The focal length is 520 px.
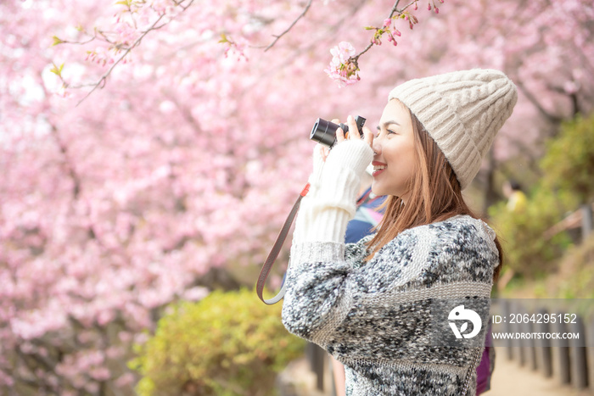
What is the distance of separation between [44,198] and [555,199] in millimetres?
7677

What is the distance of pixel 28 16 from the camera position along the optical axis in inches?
221

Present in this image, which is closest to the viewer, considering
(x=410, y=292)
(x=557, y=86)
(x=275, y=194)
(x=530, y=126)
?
(x=410, y=292)

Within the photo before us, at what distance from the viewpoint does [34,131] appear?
610 cm

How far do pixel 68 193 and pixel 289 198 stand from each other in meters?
2.78

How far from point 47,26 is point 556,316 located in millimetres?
5876

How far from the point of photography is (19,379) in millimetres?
6570

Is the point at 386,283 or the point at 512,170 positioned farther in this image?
the point at 512,170

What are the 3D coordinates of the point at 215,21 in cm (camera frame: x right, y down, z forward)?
(-60, -129, 380)

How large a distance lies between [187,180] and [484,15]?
13.3 ft

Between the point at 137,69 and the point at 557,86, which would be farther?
the point at 557,86

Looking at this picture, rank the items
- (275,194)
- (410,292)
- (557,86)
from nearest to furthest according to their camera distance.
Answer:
(410,292) → (275,194) → (557,86)

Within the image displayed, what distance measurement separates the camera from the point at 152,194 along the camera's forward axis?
6.82 meters

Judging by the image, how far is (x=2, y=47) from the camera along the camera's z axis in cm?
571

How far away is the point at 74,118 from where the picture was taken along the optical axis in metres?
6.15

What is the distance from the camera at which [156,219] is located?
6.45 m

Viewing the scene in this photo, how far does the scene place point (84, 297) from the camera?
6.19 m

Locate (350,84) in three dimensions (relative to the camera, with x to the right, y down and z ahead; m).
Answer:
(0.18, -0.37, 1.70)

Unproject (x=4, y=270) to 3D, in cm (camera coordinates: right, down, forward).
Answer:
(-353, 87, 630)

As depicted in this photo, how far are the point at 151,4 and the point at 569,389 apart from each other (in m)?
4.37

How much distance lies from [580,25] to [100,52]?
545cm

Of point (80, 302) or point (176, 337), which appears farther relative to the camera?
point (80, 302)

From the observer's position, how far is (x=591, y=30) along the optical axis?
19.1ft
